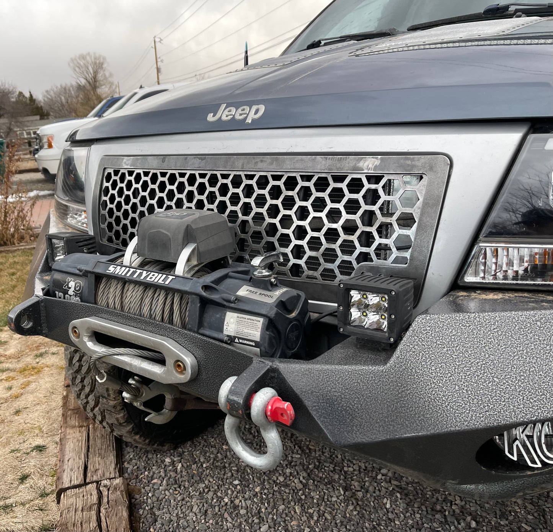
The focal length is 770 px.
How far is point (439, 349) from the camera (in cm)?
114.6
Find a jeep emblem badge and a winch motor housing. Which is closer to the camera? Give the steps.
Jeep emblem badge: at (237, 113), depth ≈ 149.8 cm
Winch motor housing: at (198, 293), depth ≈ 130.8 cm
Comparison: 130.8 < 149.8
Closer: winch motor housing
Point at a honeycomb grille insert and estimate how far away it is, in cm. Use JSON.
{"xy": [279, 214], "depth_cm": 144.1}
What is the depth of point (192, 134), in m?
1.586
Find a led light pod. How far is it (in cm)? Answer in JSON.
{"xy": [375, 307], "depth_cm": 122.8}
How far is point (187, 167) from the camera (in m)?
1.565
